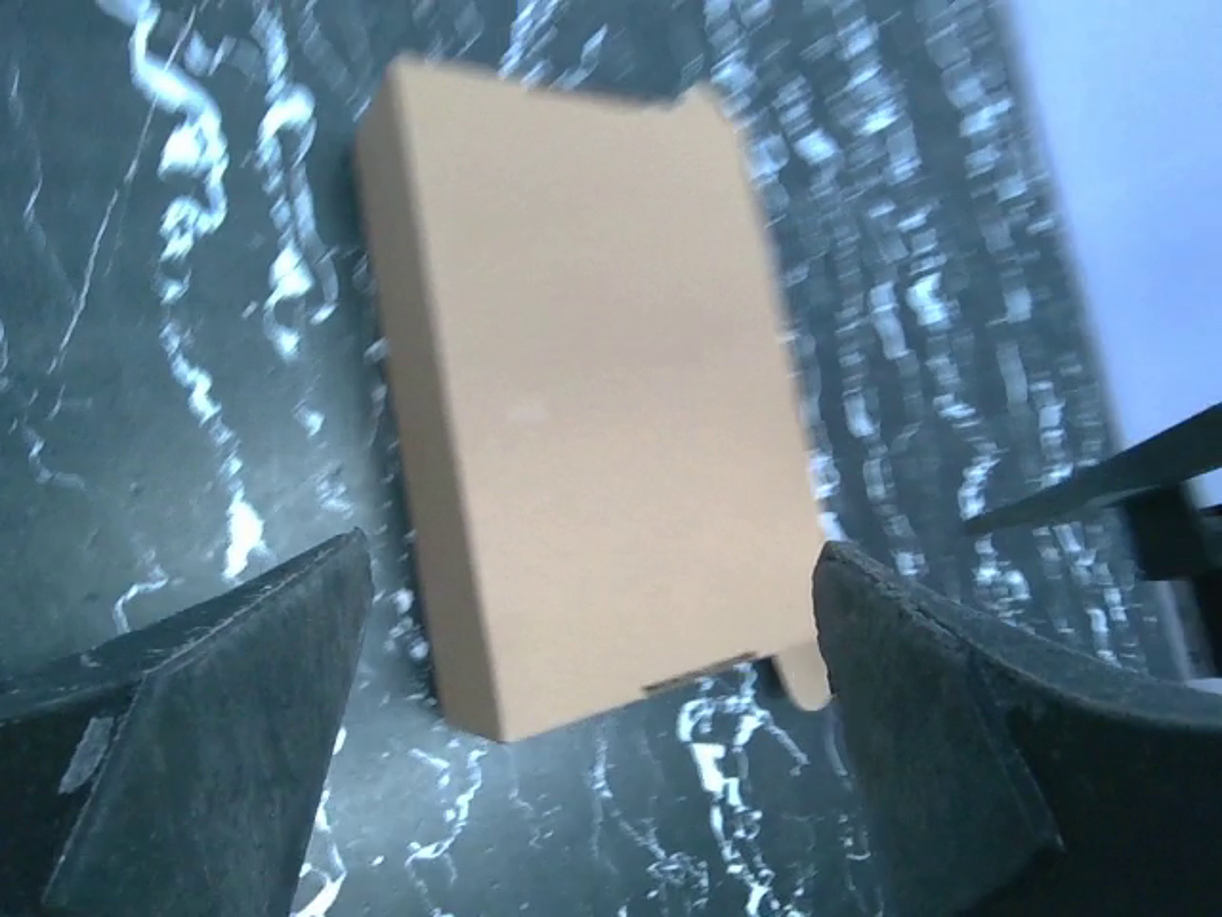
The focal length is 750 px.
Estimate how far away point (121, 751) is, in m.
0.07
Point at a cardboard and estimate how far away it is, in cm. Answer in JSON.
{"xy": [596, 392], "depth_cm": 30.5}
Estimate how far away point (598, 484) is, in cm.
29.9
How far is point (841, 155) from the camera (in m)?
0.52
